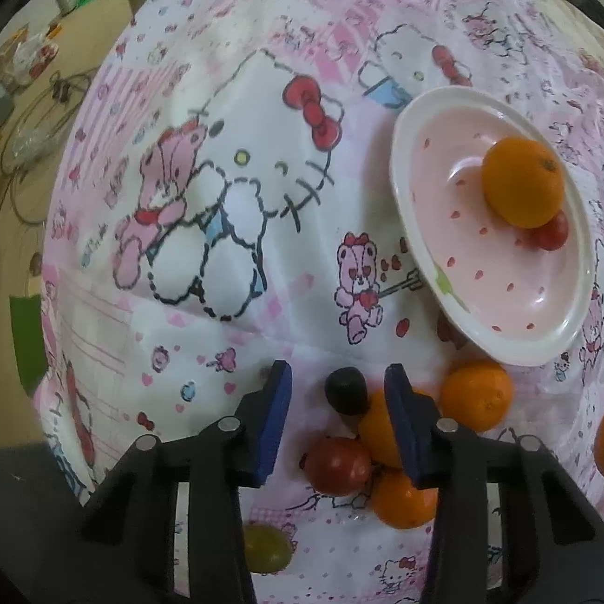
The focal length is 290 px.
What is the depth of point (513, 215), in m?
0.153
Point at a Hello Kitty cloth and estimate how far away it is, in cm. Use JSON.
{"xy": [224, 209], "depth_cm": 10.9}
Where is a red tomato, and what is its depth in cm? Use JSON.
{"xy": [551, 232], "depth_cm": 16.3}
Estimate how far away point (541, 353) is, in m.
0.149
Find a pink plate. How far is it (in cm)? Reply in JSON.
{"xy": [512, 297], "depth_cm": 17.3}
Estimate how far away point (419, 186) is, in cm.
15.2
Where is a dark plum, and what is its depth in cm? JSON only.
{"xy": [344, 395], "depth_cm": 12.3}
